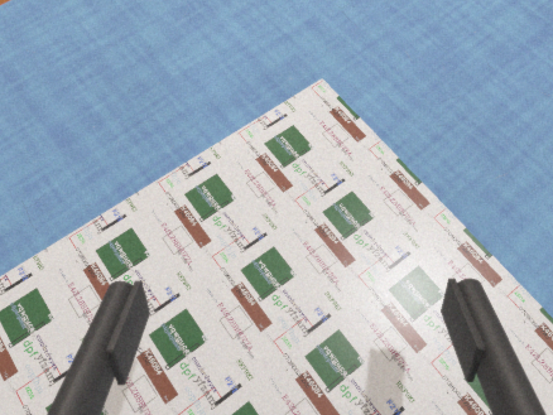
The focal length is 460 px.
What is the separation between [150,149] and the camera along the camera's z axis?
0.25 meters

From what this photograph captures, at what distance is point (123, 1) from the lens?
296mm

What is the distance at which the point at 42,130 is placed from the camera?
0.847 feet

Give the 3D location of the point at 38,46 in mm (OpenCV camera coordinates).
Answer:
(-140, -95, 282)

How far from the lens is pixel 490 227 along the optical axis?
229 mm

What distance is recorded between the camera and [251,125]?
257 millimetres

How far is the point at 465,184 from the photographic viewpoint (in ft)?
0.79

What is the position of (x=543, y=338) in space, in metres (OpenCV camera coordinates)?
(0.124, 0.061, 0.207)

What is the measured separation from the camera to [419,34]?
0.923ft

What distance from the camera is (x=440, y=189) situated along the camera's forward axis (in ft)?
0.78

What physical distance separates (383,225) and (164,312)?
11.4 centimetres

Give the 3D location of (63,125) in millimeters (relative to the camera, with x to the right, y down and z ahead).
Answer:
(-116, -45, 259)

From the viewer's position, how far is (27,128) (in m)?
0.26

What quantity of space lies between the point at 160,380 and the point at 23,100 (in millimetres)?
175
